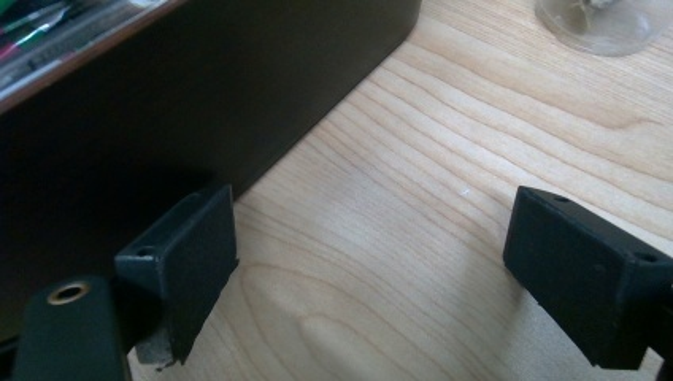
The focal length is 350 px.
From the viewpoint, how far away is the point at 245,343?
9.0 centimetres

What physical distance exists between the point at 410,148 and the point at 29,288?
0.10m

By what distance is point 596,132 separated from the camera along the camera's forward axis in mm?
122

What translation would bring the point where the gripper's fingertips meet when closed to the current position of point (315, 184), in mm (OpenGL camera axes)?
(-16, 8, 0)

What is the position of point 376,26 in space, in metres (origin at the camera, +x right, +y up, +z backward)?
(0.014, 0.056, -0.117)

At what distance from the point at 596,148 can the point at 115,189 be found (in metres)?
0.14

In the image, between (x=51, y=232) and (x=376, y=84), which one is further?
(x=376, y=84)

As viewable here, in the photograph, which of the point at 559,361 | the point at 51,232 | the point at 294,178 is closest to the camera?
the point at 51,232

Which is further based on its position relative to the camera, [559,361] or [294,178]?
[294,178]

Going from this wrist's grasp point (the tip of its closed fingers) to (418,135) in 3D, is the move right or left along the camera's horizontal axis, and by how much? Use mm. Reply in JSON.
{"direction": "right", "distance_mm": 20}

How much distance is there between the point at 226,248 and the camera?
3.19 inches

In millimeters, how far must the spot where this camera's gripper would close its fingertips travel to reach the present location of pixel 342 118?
36

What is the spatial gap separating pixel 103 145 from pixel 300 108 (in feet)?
0.19

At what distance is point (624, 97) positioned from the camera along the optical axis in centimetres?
12.9

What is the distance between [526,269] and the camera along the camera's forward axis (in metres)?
0.08

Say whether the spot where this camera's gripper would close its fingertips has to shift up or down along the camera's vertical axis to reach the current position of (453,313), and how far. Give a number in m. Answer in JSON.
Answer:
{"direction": "down", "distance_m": 0.027}

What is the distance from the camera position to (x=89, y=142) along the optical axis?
0.06 m

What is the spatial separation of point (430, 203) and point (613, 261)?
53 mm

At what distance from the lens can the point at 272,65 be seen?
86 millimetres

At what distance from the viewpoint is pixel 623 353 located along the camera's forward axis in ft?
0.20

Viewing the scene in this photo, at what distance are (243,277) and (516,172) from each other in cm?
9.3

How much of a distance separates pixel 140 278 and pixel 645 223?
136mm

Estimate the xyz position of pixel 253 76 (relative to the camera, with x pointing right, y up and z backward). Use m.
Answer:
(-0.020, 0.027, -0.083)

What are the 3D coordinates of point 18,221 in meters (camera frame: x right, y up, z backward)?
(-0.054, -0.005, -0.058)

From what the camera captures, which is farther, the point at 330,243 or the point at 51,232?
the point at 330,243

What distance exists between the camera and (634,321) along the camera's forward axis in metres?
0.06

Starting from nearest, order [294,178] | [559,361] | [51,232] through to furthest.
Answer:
[51,232] < [559,361] < [294,178]
